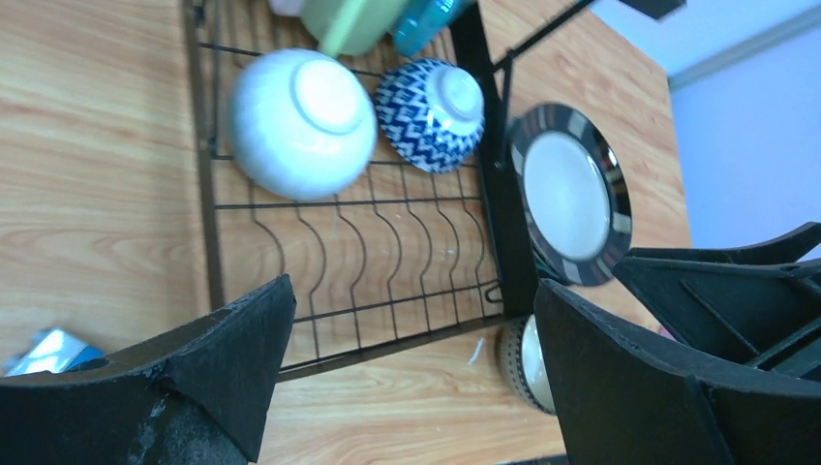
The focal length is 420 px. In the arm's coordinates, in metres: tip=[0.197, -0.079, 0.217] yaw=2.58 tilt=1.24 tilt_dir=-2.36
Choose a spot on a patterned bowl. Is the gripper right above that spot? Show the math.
Patterned bowl: pixel (429, 92)
Spot straight below the gripper: (262, 322)
Error right in the image ≈ 0.103 m
Error up in the image ≈ 0.201 m
Image right, in the arm's axes = (cos(yaw), sin(yaw)) = (cos(2.58), sin(2.58)) = (-0.846, 0.533)
Image up, in the arm's axes = (-sin(yaw), cos(yaw)) = (-0.533, -0.846)
Move = error right · image right + error up · image up = 0.103 · (-0.846, 0.533) + 0.201 · (-0.533, -0.846) = (-0.194, -0.115) m
New position = tip + move = (0.197, -0.079) + (-0.194, -0.115) = (0.003, -0.194) m
Distance to move = √((-0.194)² + (-0.115)²) = 0.226 m
Lined up (within 0.02 m)? 0.226 ≥ 0.02, so no
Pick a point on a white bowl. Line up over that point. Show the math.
White bowl: pixel (300, 108)
Spot straight below the gripper: (262, 322)
Error right in the image ≈ -0.013 m (measured in the arm's xy plane; from this camera angle, the point appears right of the landing spot)
Error up in the image ≈ 0.133 m
Image right, in the arm's axes = (cos(yaw), sin(yaw)) = (cos(2.58), sin(2.58)) = (-0.846, 0.533)
Image up, in the arm's axes = (-sin(yaw), cos(yaw)) = (-0.533, -0.846)
Move = error right · image right + error up · image up = -0.013 · (-0.846, 0.533) + 0.133 · (-0.533, -0.846) = (-0.060, -0.119) m
New position = tip + move = (0.197, -0.079) + (-0.060, -0.119) = (0.137, -0.198) m
Distance to move = √((-0.060)² + (-0.119)²) = 0.133 m
Already lined up (within 0.02 m)? 0.133 ≥ 0.02, so no
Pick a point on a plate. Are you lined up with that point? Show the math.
Plate: pixel (565, 164)
Spot straight below the gripper: (262, 322)
Error right in the image ≈ 0.330 m
Error up in the image ≈ 0.205 m
Image right, in the arm's axes = (cos(yaw), sin(yaw)) = (cos(2.58), sin(2.58)) = (-0.846, 0.533)
Image up, in the arm's axes = (-sin(yaw), cos(yaw)) = (-0.533, -0.846)
Move = error right · image right + error up · image up = 0.330 · (-0.846, 0.533) + 0.205 · (-0.533, -0.846) = (-0.388, 0.002) m
New position = tip + move = (0.197, -0.079) + (-0.388, 0.002) = (-0.191, -0.077) m
Distance to move = √((-0.388)² + 0.002²) = 0.388 m
Lined up (within 0.02 m)? 0.388 ≥ 0.02, so no
